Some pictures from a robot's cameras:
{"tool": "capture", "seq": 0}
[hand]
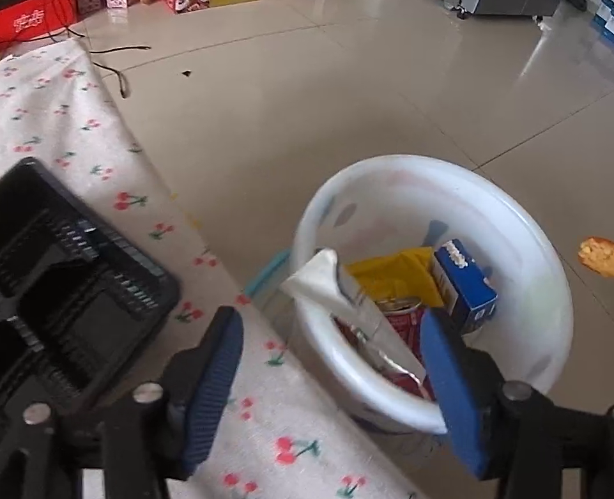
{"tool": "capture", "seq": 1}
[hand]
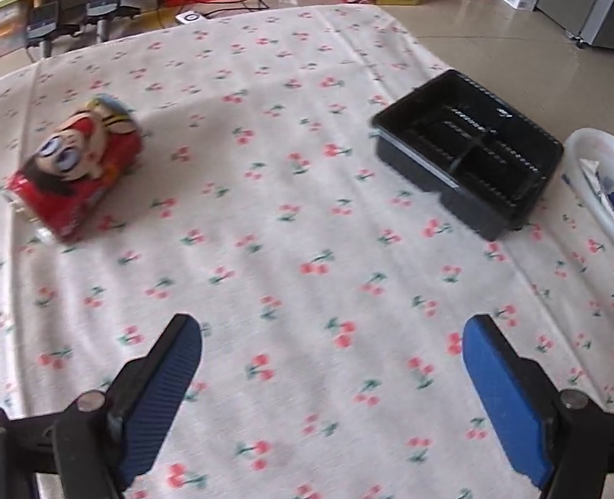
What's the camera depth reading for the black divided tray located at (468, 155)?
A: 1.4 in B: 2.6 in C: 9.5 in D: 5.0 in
C

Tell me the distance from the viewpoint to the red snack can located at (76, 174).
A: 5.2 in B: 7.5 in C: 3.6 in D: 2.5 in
B

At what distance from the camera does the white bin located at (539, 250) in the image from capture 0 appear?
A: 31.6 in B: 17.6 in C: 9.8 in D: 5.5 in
C

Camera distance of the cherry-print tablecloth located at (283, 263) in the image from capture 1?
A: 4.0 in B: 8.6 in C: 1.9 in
B

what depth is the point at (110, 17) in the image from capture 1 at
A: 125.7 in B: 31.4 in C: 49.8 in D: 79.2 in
B

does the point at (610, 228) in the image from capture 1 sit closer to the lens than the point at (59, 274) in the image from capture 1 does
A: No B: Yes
A

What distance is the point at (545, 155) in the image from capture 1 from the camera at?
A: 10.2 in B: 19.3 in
A

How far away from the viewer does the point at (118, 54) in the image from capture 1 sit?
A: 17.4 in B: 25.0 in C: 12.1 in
C

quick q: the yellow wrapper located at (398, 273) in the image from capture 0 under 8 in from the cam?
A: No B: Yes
A

